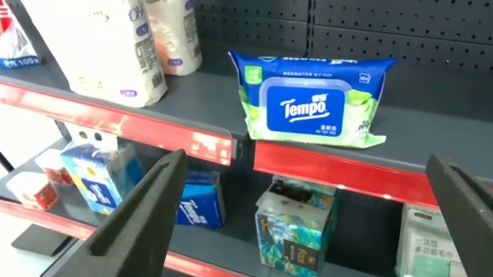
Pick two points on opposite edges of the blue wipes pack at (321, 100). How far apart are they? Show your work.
True size ≈ 17.2 cm
Endpoints: (241, 97), (377, 103)
Size in the image = √((377 − 241)² + (103 − 97)²) = 136 px
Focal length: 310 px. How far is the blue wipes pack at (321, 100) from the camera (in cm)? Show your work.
Distance from the camera = focal length × true size ÷ size in the image = 310 × 17.2 ÷ 136 = 39.2 cm
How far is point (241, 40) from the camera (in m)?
0.65
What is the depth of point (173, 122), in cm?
44.7
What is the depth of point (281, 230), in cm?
59.6
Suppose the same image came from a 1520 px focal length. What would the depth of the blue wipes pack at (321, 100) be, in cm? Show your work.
Distance from the camera = focal length × true size ÷ size in the image = 1520 × 17.2 ÷ 136 = 192.2 cm
